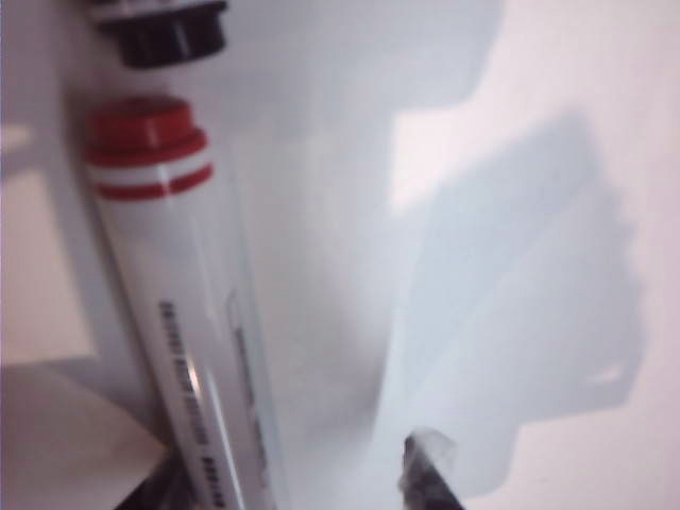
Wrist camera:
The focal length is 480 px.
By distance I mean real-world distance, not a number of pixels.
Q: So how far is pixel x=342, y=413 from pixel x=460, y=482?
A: 1.9in
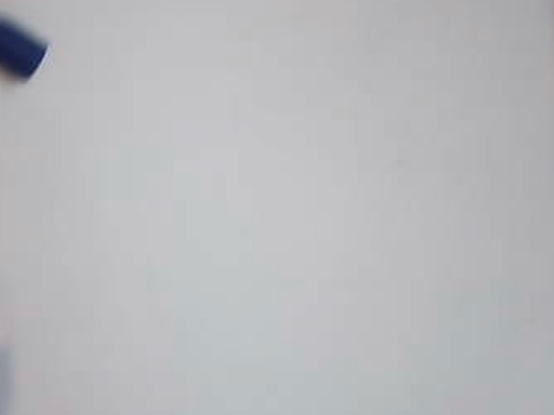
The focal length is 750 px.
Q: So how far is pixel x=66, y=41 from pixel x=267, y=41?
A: 4.2in
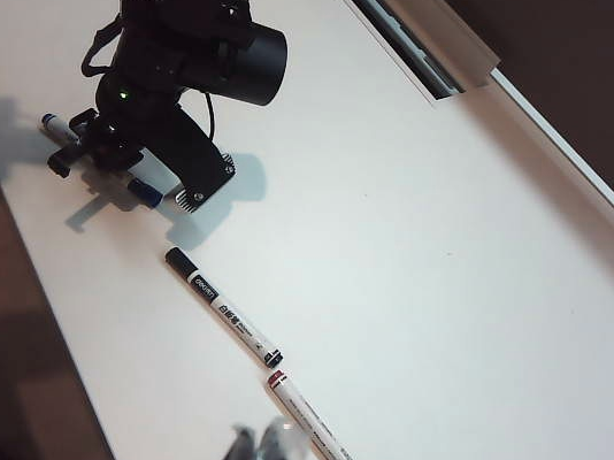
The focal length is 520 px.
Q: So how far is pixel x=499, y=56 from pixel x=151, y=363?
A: 26.4in
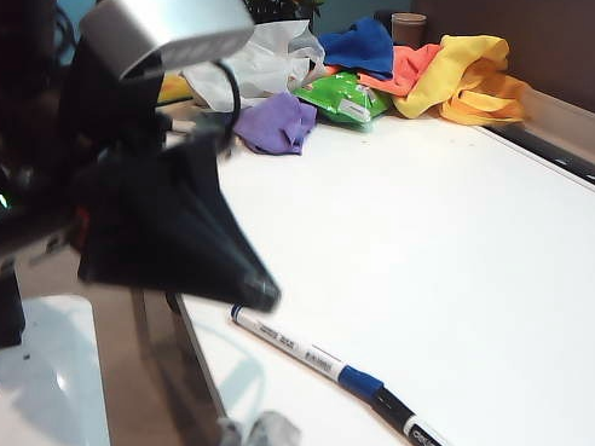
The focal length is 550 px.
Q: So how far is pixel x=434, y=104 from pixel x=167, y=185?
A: 32.2in
